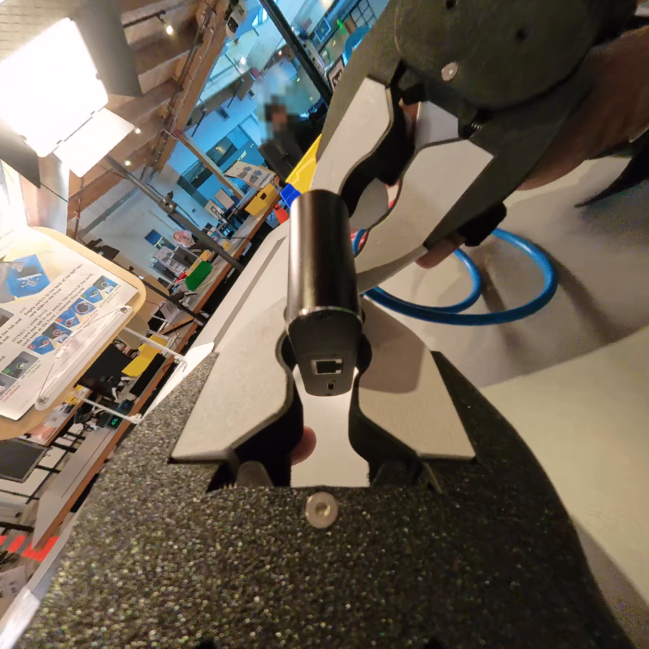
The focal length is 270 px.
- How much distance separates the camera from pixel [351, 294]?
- Maybe 74 mm.
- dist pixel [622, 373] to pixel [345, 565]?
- Approximately 149 mm.
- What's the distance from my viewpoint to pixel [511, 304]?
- I'd say 174 mm.
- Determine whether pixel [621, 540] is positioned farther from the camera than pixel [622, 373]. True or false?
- false
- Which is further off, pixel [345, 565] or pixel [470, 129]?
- Pixel [470, 129] is the more distant one.
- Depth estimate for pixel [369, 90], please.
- Approximately 120 mm.
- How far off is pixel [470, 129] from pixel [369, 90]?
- Estimated: 47 mm.
